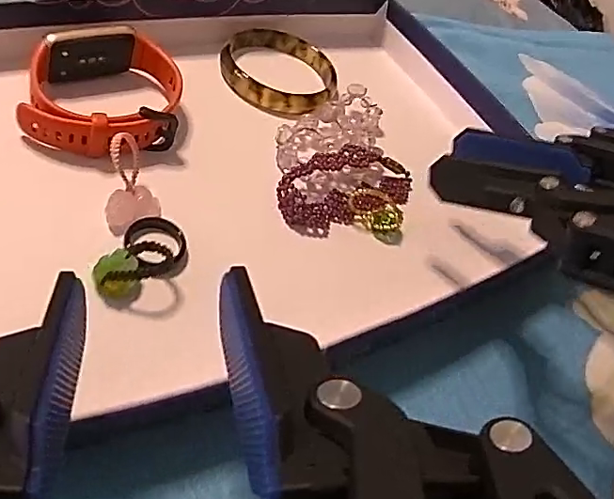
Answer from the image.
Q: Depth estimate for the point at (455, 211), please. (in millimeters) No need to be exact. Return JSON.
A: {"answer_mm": 273}
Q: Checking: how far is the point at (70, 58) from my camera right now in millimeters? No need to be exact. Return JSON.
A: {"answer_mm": 223}
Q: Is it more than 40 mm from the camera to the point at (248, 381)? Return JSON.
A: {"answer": true}
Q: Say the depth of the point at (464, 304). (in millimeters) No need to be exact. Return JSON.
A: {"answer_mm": 222}
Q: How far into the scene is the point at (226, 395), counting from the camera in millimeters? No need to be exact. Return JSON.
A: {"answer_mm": 159}
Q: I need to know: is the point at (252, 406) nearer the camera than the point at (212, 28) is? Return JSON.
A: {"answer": true}
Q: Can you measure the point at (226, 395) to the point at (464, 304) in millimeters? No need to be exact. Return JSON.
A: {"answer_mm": 106}
